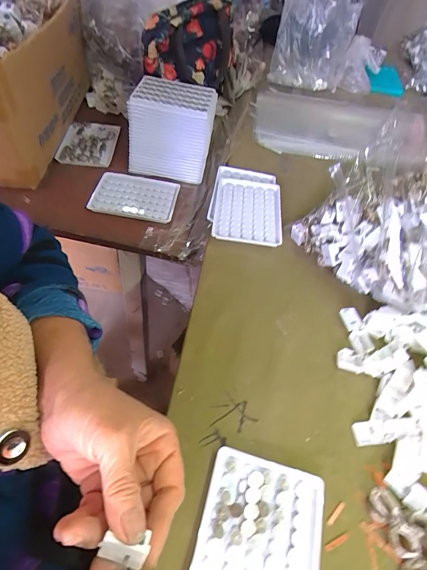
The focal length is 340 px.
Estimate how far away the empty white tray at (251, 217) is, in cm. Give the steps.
Opposite edges: (213, 213), (281, 213)
Actual span ≈ 9.8 cm
Apparent span = 281 − 213 = 68 px
Depth = focal length × actual span / apparent span = 340 × 9.8 / 68 = 49.0 cm
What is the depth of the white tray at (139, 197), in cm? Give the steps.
Opposite edges: (94, 190), (175, 204)
Actual span ≈ 13.3 cm
Apparent span = √((175 − 94)² + (204 − 190)²) = 82 px
Depth = focal length × actual span / apparent span = 340 × 13.3 / 82 = 55.1 cm
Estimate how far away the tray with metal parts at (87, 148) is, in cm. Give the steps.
Opposite edges: (59, 146), (116, 146)
Actual span ≈ 10.3 cm
Apparent span = 116 − 59 = 57 px
Depth = focal length × actual span / apparent span = 340 × 10.3 / 57 = 61.4 cm
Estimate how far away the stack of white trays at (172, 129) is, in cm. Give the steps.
Opposite edges: (177, 81), (159, 177)
Actual span ≈ 16.4 cm
Apparent span = √((177 − 159)² + (177 − 81)²) = 98 px
Depth = focal length × actual span / apparent span = 340 × 16.4 / 98 = 56.9 cm
